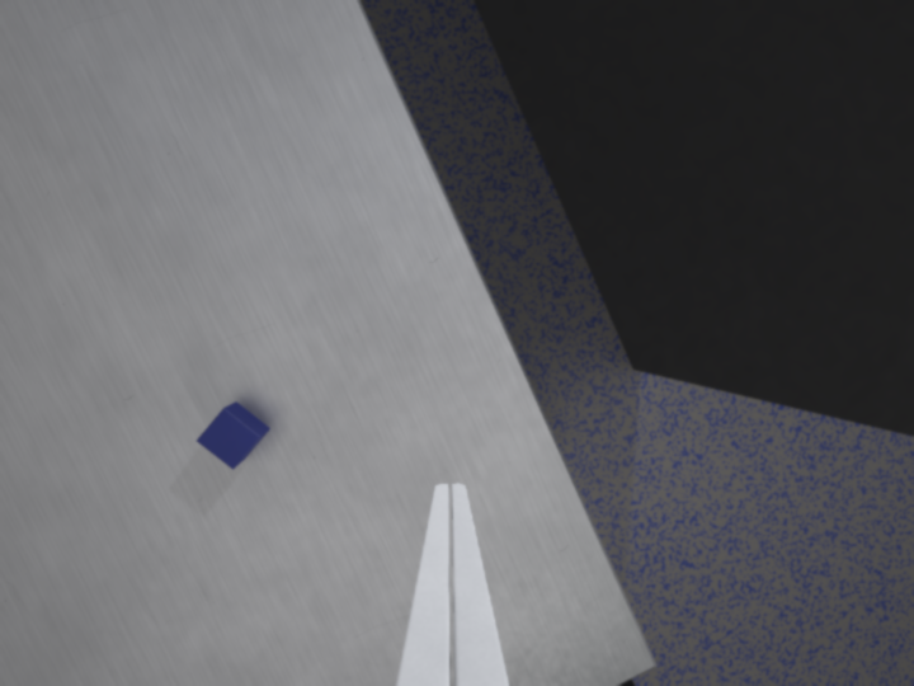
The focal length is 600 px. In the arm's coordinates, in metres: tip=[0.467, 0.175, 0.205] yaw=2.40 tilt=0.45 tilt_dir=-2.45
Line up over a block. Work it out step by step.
Block: pixel (232, 435)
Spot straight below the gripper: (424, 383)
Offset right in the image ≈ -0.114 m
Offset up in the image ≈ -0.027 m
Image right, in the arm's axes = (cos(yaw), sin(yaw)) = (cos(2.40), sin(2.40)) = (-0.737, 0.675)
Image up, in the arm's axes = (-sin(yaw), cos(yaw)) = (-0.675, -0.737)
Move = offset right × image right + offset up × image up = -0.114 × (-0.737, 0.675) + (-0.027) × (-0.675, -0.737) = (0.102, -0.057) m
New position = tip + move = (0.467, 0.175) + (0.102, -0.057) = (0.569, 0.118) m
Distance to move = √(0.102² + (-0.057)²) = 0.117 m
Already lined up (within 0.02 m)? 0.117 ≥ 0.02, so no
